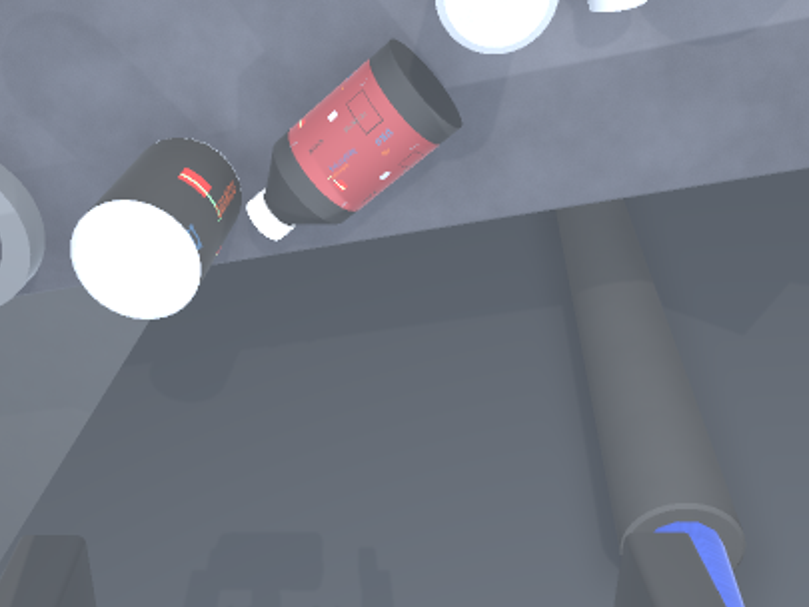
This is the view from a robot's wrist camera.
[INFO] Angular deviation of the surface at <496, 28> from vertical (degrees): 90 degrees
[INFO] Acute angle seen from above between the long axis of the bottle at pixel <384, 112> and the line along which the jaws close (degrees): 42 degrees
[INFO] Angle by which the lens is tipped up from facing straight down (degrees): 30 degrees
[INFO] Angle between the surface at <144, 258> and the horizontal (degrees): 0 degrees
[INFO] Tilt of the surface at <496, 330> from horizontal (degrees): 90 degrees
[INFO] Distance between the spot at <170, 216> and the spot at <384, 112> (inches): 5.1 in
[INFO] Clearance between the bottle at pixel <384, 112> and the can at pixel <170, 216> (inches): 0.4 in
